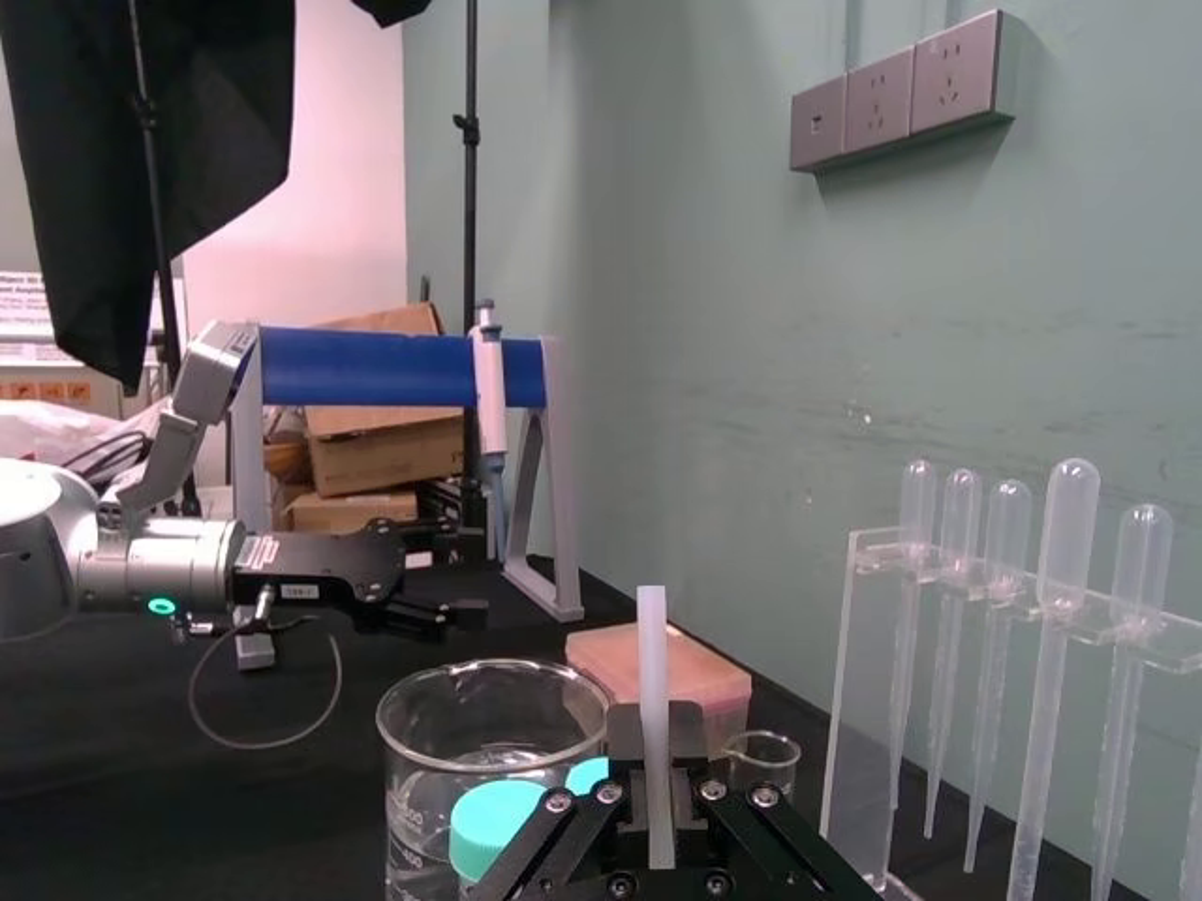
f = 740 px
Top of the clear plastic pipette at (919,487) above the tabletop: 21.6 cm
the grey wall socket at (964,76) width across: 9.4 cm
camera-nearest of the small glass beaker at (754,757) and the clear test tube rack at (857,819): the clear test tube rack
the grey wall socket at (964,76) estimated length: 25.4 cm
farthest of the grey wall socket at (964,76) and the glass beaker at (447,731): the grey wall socket
